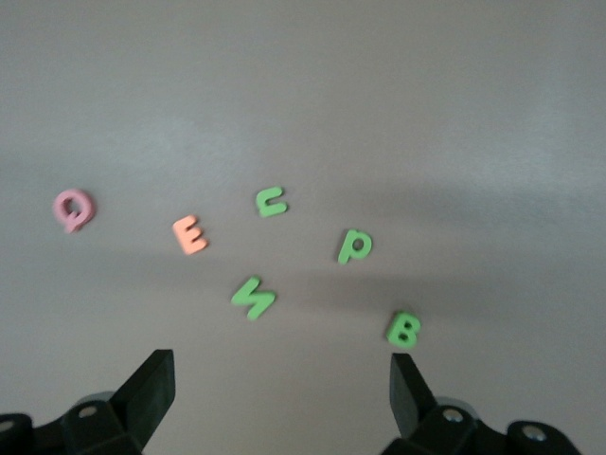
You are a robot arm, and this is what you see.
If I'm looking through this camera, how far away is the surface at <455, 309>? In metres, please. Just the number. 0.343
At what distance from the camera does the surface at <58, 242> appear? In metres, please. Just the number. 0.343
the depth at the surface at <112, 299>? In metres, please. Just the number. 0.350
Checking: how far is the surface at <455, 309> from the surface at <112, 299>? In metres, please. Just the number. 0.327
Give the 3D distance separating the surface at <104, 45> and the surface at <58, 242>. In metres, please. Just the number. 0.183
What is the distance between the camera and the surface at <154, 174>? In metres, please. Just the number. 0.332
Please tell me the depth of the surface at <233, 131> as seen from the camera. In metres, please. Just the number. 0.325
